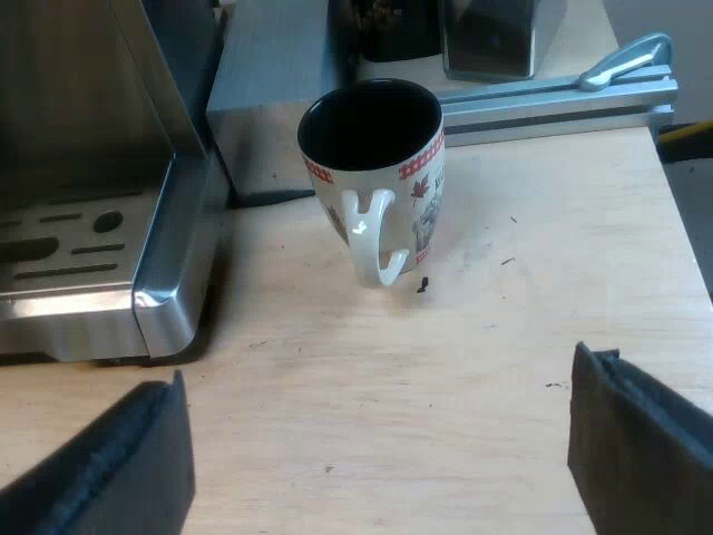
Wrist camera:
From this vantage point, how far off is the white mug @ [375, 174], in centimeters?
roughly 36.2 cm
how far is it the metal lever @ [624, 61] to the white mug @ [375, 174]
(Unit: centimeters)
roughly 24.0 cm
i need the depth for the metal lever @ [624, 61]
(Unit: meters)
roughly 0.489 m
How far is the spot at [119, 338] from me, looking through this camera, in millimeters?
roughly 402 mm
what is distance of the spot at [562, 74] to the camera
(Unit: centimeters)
roughly 54.9 cm
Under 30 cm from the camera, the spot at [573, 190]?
no
